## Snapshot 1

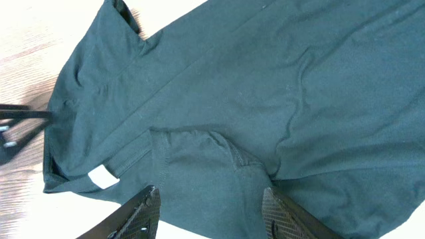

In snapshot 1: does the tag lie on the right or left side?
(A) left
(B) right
(A) left
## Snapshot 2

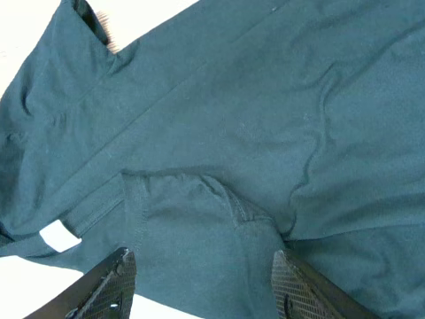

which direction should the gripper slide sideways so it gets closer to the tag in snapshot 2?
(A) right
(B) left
(B) left
